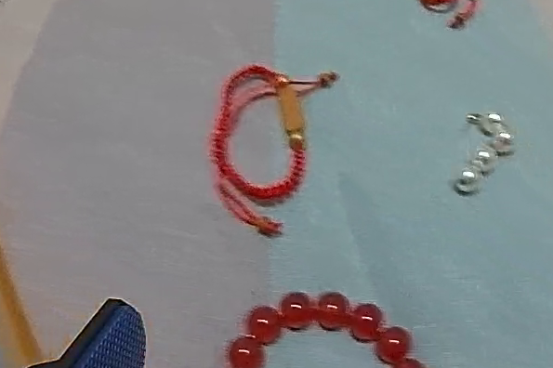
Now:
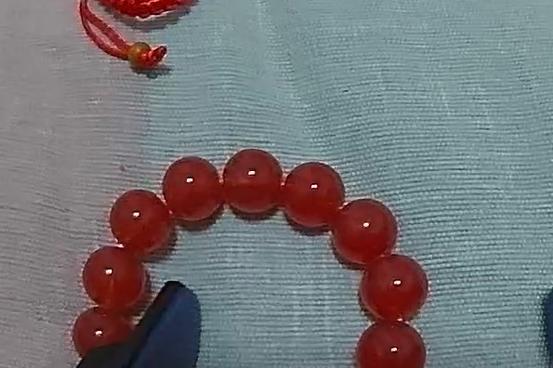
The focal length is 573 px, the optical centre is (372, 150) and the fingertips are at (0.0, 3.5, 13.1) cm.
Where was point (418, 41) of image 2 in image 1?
[437, 229]
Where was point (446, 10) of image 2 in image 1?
[455, 208]
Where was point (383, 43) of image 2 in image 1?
[415, 230]
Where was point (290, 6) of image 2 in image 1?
[358, 199]
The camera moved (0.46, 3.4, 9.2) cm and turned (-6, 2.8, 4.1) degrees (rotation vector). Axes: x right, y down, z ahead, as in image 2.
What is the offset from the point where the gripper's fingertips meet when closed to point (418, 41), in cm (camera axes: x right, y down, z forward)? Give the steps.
Same point in image 1: (437, 229)
Lens distortion: small
Without the rotation = (437, 229) rotated by (6, -2.8, -4.1) degrees = (412, 165)
Shift in y = 165 - 41 = 124 px
Pixels from centre = 165 - 150 = 15 px
Depth = (focal length · move down - pixels from centre · move ahead) / shift = (573 · 3.4 - 15 · 9.2) / 124 = (1948.2 - 138) / 124 = 1810.2 / 124 = 14.6 cm
Right of the camera = (x - centre x) · depth / focal length = (418 - 372) · 14.6 / 573 = 1.2 cm
Down from the camera = (y - centre y) · depth / focal length = (41 - 150) · 14.6 / 573 = -2.8 cm
From the fingertips = (right, down, depth) - fingertips = (1.2, -2.8, 14.6) - (0.0, 3.5, 13.1) = (1.2, -6.3, 1.5) cm
Is that point where the fingertips would close? no
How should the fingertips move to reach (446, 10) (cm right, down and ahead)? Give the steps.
Same point in image 1: (455, 208)
Lens distortion: small
Without the rotation = (455, 208) rotated by (6, -2.8, -4.1) degrees = (428, 143)
Shift in y = 143 - 10 = 133 px
Pixels from centre = 143 - 150 = -7 px
Depth = (focal length · move down - pixels from centre · move ahead) / shift = (573 · 3.4 - (-7) · 9.2) / 133 = (1948.2 - (-64.4)) / 133 = 2012.6 / 133 = 15.1 cm
Right of the camera = (x - centre x) · depth / focal length = (446 - 372) · 15.1 / 573 = 2.0 cm
Down from the camera = (y - centre y) · depth / focal length = (10 - 150) · 15.1 / 573 = -3.7 cm
From the fingertips = (right, down, depth) - fingertips = (2.0, -3.7, 15.1) - (0.0, 3.5, 13.1) = (2.0, -7.2, 2.0) cm
Is that point where the fingertips would close? no
